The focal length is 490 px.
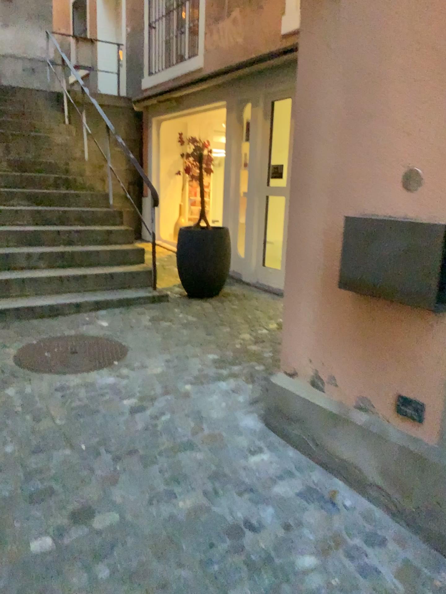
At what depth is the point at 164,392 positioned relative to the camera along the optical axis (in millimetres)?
2816

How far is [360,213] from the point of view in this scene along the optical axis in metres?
1.91

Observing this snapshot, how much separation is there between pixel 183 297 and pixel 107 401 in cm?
218

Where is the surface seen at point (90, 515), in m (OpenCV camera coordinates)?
(-0.48, 0.82, 1.81)

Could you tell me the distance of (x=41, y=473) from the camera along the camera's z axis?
2037mm

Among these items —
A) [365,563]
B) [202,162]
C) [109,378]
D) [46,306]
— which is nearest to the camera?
[365,563]

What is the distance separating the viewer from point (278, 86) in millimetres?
4715

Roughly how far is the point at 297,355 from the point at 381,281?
659 millimetres

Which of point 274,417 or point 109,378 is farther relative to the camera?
point 109,378

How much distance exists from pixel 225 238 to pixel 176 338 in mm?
1442

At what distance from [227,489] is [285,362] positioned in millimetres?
629

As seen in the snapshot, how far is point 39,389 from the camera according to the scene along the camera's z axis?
280 cm

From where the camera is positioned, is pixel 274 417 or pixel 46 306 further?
pixel 46 306

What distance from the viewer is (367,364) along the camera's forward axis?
6.38ft

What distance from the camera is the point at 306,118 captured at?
2096mm

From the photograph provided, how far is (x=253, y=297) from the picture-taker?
4.93 meters

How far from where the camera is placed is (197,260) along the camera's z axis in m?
4.61

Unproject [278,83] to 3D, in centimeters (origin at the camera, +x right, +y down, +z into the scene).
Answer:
(54, -197, 470)

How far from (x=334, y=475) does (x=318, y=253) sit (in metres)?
0.94

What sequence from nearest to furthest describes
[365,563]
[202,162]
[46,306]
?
[365,563] → [46,306] → [202,162]

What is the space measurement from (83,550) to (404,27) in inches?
81.7

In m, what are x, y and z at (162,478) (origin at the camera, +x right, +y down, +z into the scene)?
(-0.25, 0.78, 2.05)

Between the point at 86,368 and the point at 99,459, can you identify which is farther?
the point at 86,368
